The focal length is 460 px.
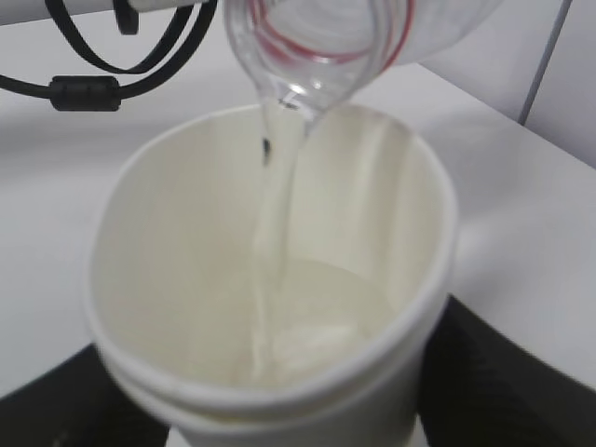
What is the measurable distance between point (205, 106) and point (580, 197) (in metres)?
0.300

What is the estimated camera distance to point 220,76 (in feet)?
1.482

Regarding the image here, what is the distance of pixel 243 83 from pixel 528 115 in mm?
256

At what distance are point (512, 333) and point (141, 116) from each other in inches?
12.73

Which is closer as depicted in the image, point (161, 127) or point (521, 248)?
point (521, 248)

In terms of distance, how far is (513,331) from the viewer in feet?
0.745

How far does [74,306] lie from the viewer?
240 mm

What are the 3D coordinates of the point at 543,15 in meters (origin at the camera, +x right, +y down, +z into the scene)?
(0.186, -0.146, 0.352)

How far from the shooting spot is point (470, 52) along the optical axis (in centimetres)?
42.4

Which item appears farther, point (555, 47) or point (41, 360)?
point (555, 47)

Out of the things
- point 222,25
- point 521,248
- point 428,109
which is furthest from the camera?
point 222,25

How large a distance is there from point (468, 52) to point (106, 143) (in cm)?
32.8

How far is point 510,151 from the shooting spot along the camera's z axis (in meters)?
0.352

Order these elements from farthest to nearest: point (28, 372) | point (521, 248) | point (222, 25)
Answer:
1. point (222, 25)
2. point (521, 248)
3. point (28, 372)

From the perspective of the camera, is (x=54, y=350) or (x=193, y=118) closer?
(x=54, y=350)

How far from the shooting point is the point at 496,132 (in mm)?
373

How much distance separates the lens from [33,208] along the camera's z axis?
30.2 cm

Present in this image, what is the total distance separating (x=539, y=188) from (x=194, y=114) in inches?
10.86

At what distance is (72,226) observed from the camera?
288mm

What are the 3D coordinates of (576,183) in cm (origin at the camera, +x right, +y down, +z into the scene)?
(19.3, -1.6, 32.1)

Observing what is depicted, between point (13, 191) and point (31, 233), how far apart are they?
0.052 m

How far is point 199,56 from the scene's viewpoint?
1.612 ft

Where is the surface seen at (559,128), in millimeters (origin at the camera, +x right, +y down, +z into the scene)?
(208, -62, 370)
